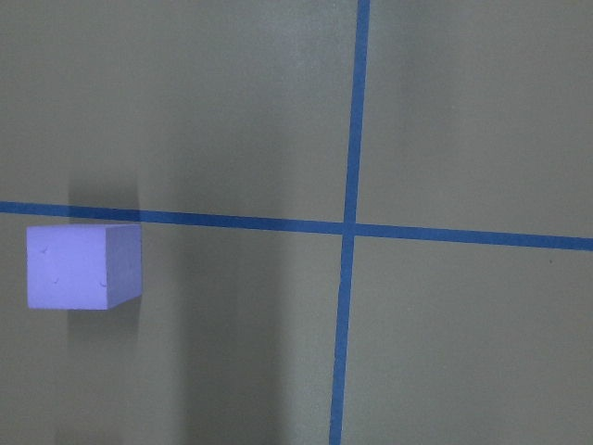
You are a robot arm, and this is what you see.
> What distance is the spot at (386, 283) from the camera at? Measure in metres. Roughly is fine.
0.36 metres
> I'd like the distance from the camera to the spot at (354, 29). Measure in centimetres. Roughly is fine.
35 centimetres
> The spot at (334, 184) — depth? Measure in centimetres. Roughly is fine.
36 centimetres
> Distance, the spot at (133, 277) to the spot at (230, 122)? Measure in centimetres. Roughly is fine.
15 centimetres
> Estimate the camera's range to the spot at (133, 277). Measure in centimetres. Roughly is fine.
36 centimetres
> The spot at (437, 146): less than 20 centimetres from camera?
no
